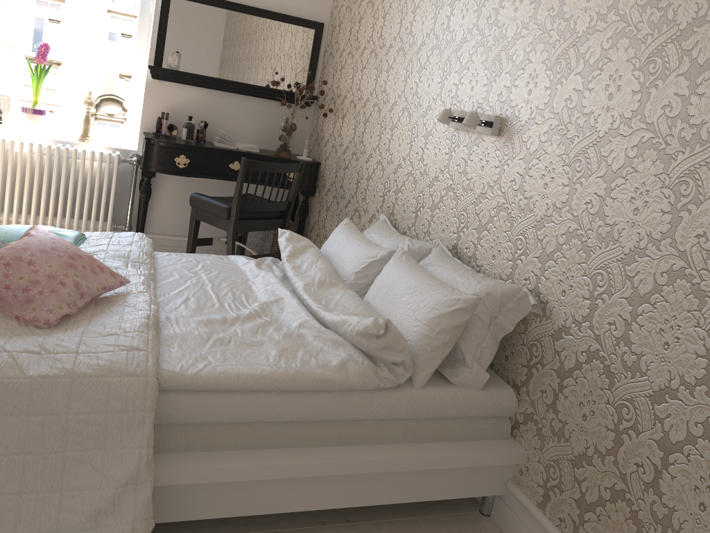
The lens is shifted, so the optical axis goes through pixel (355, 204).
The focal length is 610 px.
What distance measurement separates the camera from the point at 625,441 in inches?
60.5

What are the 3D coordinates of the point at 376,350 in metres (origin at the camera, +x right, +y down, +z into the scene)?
(0.06, 0.41, 1.74)

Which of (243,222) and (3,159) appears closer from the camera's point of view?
(243,222)

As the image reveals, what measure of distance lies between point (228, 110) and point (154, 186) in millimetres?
697

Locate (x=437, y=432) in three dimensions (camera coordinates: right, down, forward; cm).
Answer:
(24, 68, 182)

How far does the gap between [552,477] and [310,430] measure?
0.71m

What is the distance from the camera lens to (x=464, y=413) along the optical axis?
6.12 ft

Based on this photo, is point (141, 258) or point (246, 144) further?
point (246, 144)

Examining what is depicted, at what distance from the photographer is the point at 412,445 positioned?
178 centimetres

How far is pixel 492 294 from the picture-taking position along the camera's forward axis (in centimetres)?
193

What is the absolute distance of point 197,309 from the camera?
1976 millimetres

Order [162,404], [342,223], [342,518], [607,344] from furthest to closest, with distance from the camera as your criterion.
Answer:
[342,223], [342,518], [607,344], [162,404]

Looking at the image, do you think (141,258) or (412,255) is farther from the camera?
(412,255)

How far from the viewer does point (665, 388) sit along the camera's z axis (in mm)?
1444

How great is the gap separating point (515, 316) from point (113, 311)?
3.96 feet

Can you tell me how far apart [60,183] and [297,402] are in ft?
9.26

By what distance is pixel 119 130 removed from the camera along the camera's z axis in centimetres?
410

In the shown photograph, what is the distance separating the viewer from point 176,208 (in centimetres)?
410

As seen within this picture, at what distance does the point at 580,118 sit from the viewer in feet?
5.94

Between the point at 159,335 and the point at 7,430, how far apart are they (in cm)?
44

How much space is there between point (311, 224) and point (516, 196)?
2.18 meters

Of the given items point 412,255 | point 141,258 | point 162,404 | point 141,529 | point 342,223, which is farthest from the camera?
point 342,223

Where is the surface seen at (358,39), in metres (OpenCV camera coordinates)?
(0.02, -0.97, 3.62)
